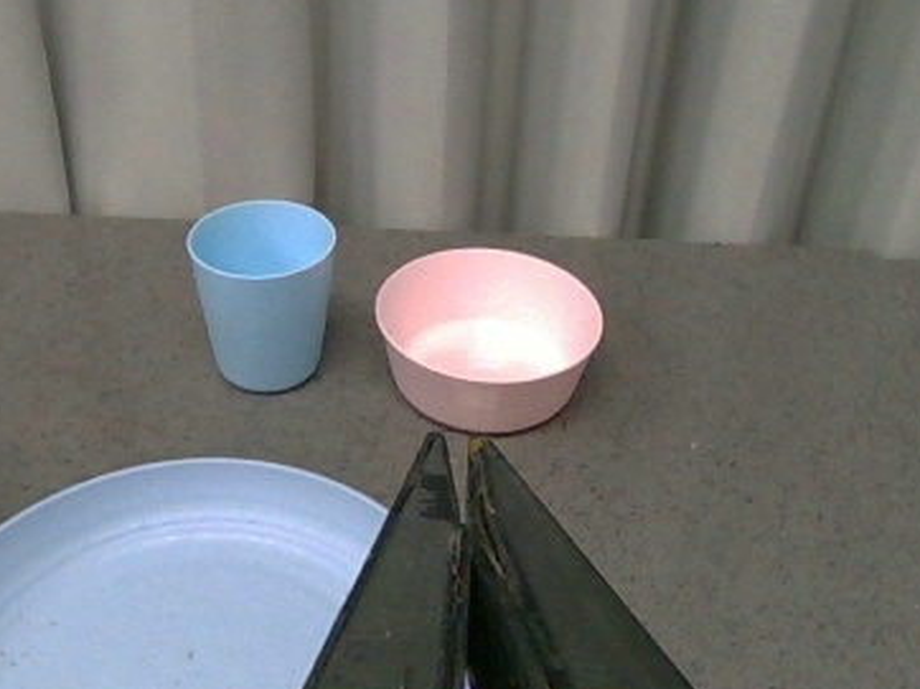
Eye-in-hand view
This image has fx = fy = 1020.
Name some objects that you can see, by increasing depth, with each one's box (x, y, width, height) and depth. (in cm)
- blue cup: [186, 201, 149, 191], 57.1 cm
- pink bowl: [376, 247, 226, 188], 59.0 cm

